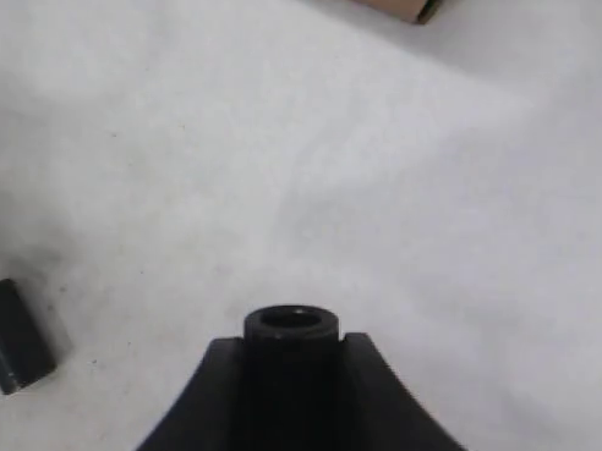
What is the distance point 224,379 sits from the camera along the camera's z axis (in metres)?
0.095

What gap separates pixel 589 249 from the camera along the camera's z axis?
210mm

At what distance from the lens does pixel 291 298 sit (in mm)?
215

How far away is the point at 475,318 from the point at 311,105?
0.094 meters

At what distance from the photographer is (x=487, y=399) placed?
0.216 m

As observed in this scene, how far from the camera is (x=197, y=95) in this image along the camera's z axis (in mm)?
209

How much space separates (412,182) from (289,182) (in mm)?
43

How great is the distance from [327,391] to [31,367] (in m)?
0.137

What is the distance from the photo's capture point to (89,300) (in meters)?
0.217

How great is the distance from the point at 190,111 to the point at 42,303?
0.088 metres

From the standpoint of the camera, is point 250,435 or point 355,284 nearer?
point 250,435

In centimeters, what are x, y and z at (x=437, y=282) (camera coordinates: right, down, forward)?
(4.8, 2.0, 21.3)

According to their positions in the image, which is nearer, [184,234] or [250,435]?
[250,435]

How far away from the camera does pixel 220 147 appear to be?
21.1 centimetres

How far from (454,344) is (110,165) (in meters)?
0.137

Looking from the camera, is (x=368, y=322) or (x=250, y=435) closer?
(x=250, y=435)

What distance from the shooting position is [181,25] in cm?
20.7

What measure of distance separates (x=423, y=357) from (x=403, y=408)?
0.135 meters

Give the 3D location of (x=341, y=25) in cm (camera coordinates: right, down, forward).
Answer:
(1.4, -6.9, 20.5)

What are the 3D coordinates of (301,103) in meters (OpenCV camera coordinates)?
(0.000, -0.043, 0.208)

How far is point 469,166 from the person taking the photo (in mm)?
208
